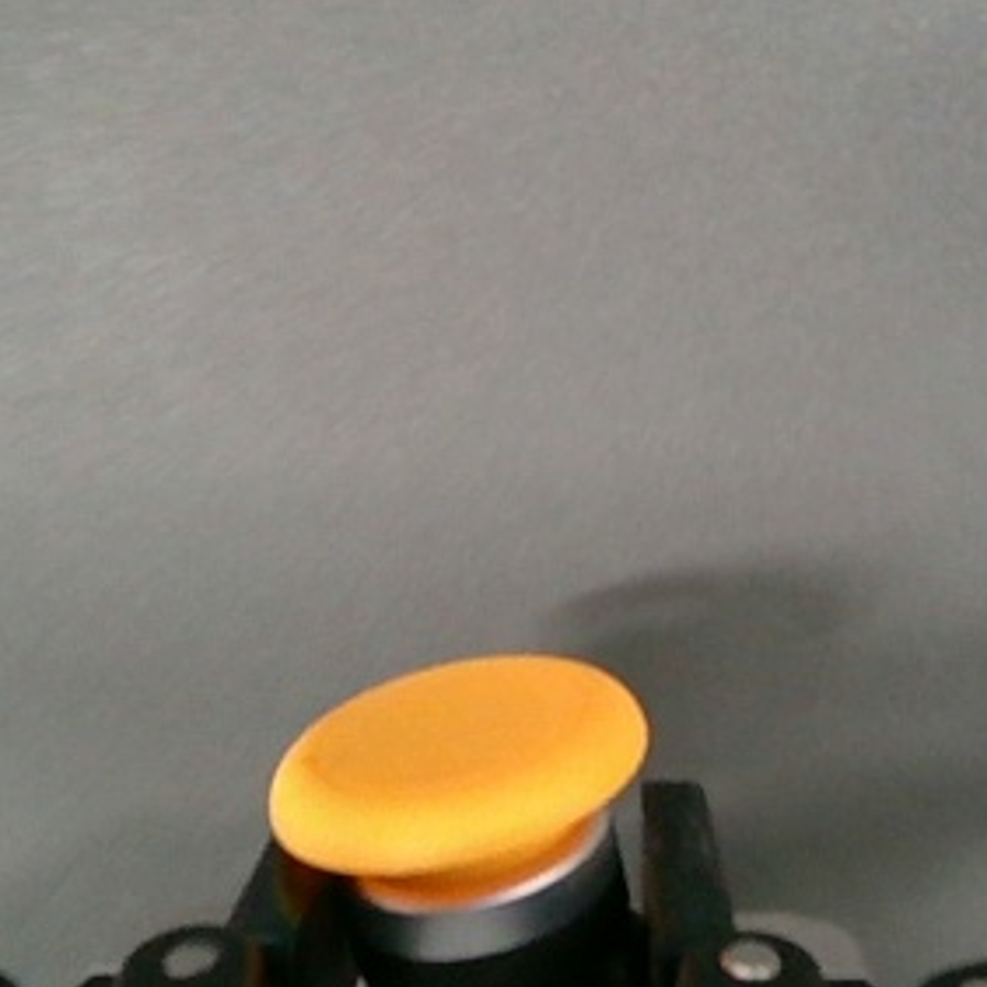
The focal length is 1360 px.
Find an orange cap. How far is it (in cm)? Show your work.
Position in the image: (456, 778)
Endpoints: (303, 857), (628, 694)
Apparent span = sqrt((628 - 303)^2 + (857 - 694)^2) = 364 px
Actual span ≈ 3.8 cm
Distance = focal length * actual span / apparent span = 1360 * 3.8 / 364 = 14.2 cm
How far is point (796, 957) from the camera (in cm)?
11.7
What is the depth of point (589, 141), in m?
0.173
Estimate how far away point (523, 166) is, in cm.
17.5
